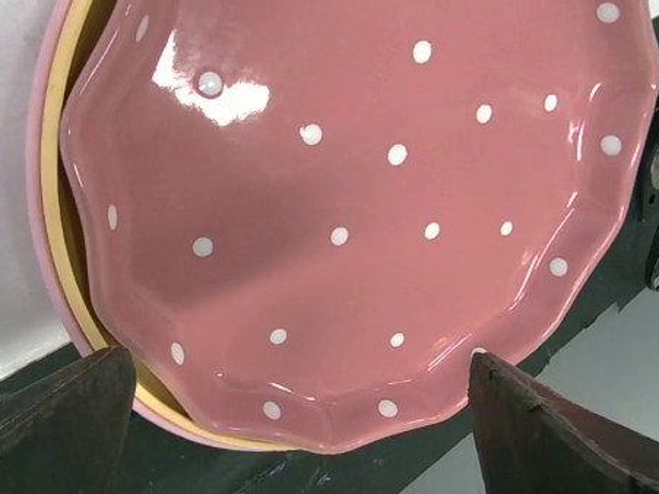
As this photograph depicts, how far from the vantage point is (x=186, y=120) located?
0.550 ft

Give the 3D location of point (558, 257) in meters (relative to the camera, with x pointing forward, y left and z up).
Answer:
(0.246, -0.089, -0.005)

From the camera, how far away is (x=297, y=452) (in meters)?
0.263

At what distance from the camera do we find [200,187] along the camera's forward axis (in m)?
0.177

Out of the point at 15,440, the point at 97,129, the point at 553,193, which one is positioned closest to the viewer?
the point at 15,440

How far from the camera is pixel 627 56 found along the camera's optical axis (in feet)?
0.712

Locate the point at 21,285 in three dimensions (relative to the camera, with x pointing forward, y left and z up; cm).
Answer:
(17.9, 8.8, -1.1)

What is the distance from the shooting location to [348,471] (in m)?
0.286

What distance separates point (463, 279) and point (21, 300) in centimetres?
14.9

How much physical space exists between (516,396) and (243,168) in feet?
0.340

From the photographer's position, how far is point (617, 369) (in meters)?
0.425

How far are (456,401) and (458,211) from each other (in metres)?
0.073

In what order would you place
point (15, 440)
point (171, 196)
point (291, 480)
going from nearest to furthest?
point (15, 440)
point (171, 196)
point (291, 480)

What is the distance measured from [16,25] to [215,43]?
0.050 meters

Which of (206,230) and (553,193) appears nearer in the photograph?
(206,230)

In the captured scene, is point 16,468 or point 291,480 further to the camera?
point 291,480

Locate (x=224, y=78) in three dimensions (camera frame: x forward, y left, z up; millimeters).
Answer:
(169, 28, 44)

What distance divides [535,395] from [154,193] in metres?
0.110

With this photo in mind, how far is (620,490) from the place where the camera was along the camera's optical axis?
72 millimetres

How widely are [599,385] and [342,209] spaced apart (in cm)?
29.4

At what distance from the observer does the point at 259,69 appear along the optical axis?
173mm

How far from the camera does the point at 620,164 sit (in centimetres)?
23.2

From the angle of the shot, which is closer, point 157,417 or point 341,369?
point 157,417
